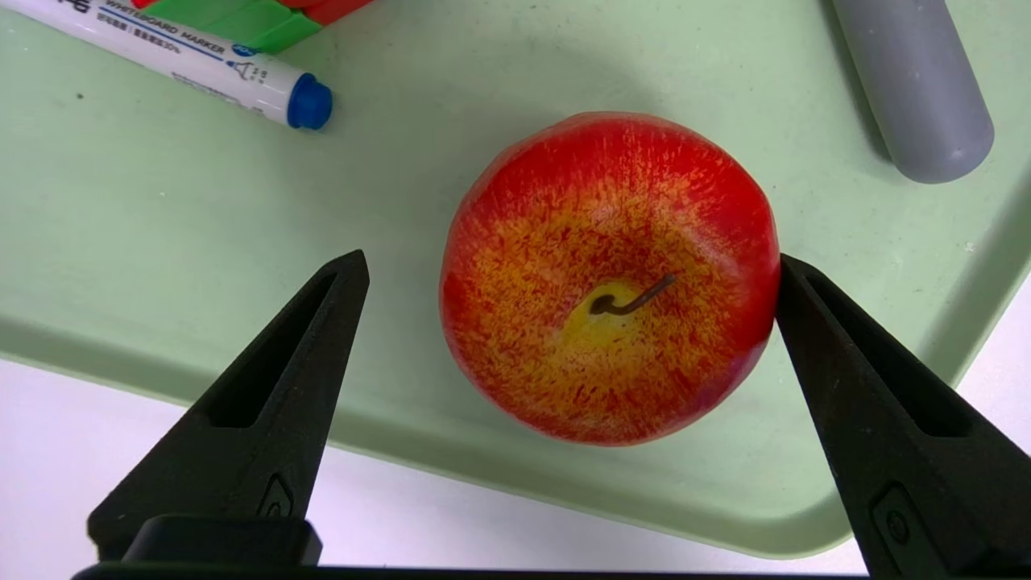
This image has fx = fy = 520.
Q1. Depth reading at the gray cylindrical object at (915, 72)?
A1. Somewhere near 13.7 centimetres.

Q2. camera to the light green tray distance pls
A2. It's roughly 16.6 centimetres from the lens.

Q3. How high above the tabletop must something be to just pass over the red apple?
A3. It reaches 7.1 centimetres.

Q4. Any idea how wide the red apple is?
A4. My estimate is 6.9 centimetres.

